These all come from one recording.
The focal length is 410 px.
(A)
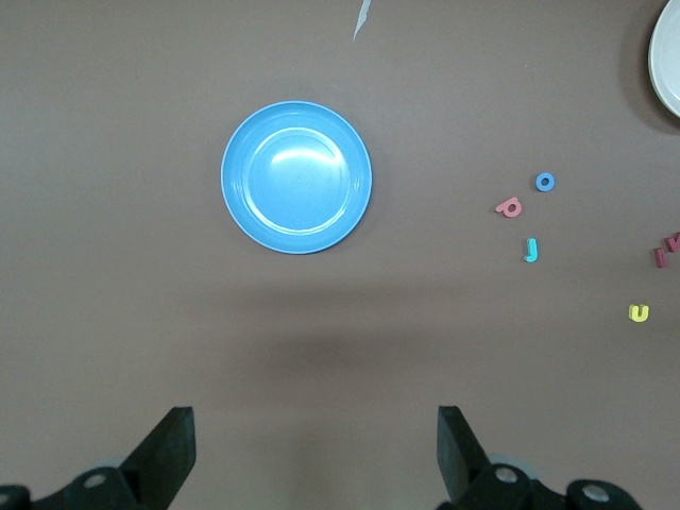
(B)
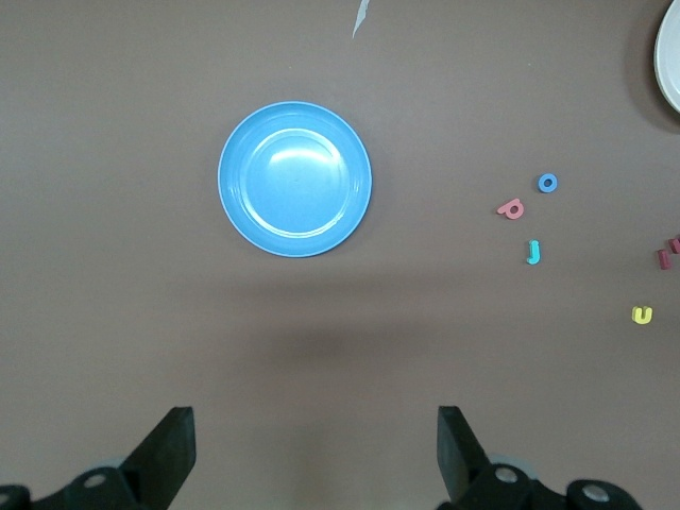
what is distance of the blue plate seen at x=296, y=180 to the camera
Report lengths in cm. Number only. 55.0
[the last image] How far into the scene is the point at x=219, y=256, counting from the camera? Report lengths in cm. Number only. 57.0
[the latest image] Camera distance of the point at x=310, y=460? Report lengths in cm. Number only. 62.1
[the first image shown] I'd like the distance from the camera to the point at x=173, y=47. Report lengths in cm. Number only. 53.7
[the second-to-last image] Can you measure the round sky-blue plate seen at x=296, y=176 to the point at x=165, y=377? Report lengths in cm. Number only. 35.4
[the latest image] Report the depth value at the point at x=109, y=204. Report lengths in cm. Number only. 55.7
